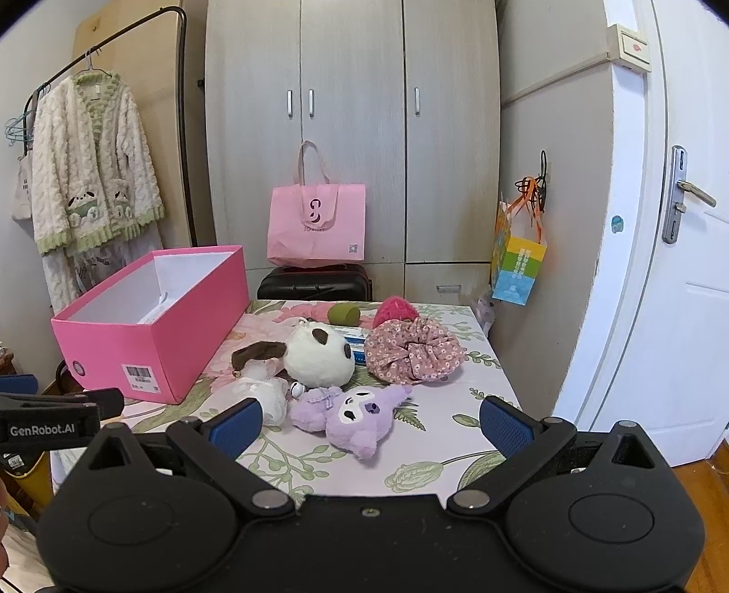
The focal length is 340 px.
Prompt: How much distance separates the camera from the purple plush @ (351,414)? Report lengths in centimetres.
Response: about 29.3 centimetres

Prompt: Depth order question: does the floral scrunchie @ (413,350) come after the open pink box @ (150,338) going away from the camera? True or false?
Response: true

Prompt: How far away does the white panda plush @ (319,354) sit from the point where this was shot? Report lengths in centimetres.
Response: about 34.9 centimetres

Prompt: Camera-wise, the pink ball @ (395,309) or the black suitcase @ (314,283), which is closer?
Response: the pink ball

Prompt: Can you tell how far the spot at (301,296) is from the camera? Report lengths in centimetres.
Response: about 103.7 centimetres

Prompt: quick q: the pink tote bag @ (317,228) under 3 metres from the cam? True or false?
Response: true

